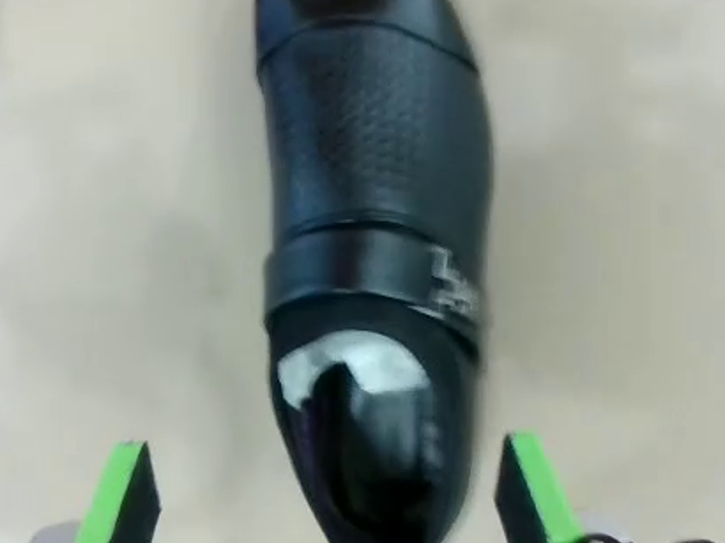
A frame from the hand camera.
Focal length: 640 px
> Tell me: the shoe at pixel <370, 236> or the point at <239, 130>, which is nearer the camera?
the shoe at pixel <370, 236>
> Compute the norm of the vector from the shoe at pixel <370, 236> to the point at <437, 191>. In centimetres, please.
about 3 centimetres
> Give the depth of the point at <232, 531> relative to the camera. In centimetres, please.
about 36 centimetres
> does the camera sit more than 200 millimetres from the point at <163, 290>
yes
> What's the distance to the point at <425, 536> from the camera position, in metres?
about 0.22 metres
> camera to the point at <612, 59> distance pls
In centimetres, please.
about 24 centimetres
